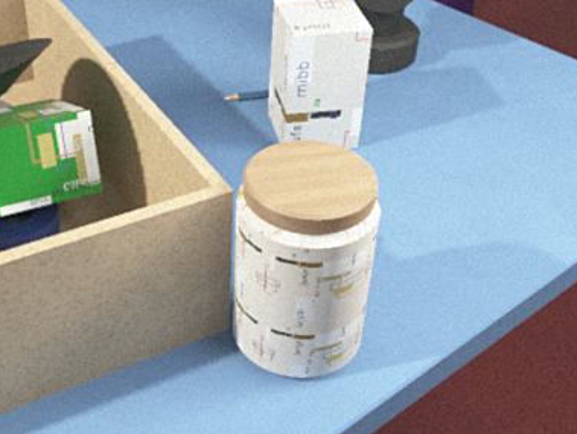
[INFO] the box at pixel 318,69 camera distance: 744 mm
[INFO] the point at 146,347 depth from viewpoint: 585 mm
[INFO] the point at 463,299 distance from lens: 660 mm
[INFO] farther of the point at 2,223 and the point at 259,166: The point at 2,223
